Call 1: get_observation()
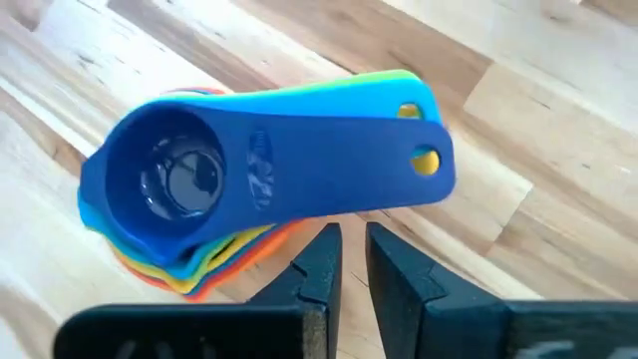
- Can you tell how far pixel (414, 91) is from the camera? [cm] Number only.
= 11.5
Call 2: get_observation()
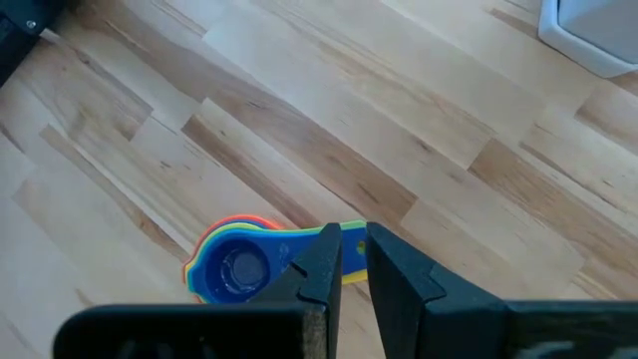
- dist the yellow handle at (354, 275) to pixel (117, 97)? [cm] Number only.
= 31.8
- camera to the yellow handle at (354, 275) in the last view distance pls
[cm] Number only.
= 23.2
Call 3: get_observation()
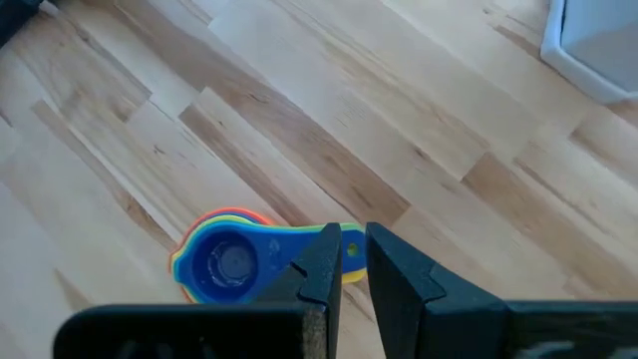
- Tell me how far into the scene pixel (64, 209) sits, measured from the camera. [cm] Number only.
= 32.8
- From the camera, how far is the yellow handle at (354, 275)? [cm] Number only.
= 23.5
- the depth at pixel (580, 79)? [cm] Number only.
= 27.9
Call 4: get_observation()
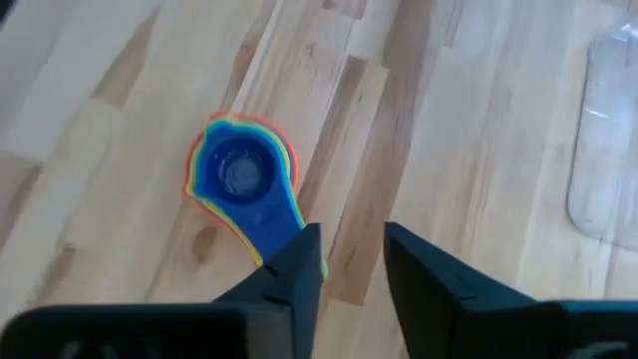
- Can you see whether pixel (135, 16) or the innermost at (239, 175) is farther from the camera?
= pixel (135, 16)
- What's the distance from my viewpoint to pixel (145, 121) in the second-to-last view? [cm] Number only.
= 33.2
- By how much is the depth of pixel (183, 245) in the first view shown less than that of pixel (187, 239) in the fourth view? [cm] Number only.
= 17.3
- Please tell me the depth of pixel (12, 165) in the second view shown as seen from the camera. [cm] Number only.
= 35.9
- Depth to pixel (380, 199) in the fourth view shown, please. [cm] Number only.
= 30.8
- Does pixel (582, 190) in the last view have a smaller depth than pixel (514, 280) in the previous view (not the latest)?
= no
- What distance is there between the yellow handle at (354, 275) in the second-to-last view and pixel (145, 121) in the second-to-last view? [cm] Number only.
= 26.4
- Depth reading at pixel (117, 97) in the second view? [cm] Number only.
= 35.0
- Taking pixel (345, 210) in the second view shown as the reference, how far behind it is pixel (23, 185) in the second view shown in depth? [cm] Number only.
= 5.6
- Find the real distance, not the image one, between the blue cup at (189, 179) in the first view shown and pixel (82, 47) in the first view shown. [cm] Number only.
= 16.6
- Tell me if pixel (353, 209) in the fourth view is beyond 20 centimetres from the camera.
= yes
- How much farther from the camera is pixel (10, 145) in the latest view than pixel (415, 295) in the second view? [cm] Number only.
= 22.3
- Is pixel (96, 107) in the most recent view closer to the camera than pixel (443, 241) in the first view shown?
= no
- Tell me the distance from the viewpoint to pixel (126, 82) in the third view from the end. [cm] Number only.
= 35.1
